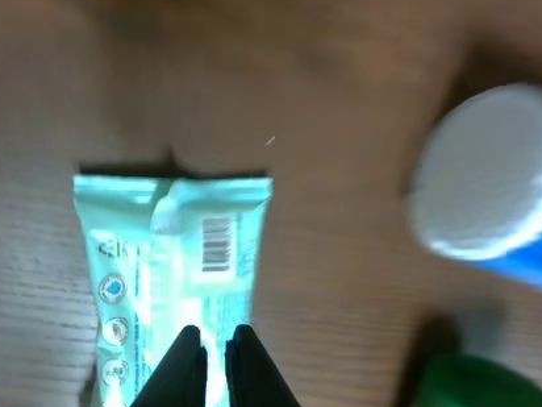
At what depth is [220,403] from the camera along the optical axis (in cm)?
21.1

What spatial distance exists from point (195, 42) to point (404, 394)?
0.236m

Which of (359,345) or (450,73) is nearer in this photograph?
(450,73)

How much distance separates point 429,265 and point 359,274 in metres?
0.043

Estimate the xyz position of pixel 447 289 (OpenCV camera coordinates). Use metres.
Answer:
(0.101, 0.049, 0.263)

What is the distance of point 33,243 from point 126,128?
6.7 centimetres

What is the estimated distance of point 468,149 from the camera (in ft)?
0.657

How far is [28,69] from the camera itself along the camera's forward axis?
0.163 m

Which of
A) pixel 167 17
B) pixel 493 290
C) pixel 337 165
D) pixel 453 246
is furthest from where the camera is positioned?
pixel 493 290

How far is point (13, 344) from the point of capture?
0.623 ft

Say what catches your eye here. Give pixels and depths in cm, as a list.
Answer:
- teal packet [153, 256]: 18.4 cm

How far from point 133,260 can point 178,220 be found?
0.087ft

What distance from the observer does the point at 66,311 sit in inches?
7.64

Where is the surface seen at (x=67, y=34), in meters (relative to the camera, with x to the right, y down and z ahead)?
(-0.084, -0.069, 0.165)

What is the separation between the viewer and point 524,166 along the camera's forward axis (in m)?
0.174

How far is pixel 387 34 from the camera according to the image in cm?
21.0

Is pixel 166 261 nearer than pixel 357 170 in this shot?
Yes

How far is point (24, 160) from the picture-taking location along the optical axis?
0.563ft
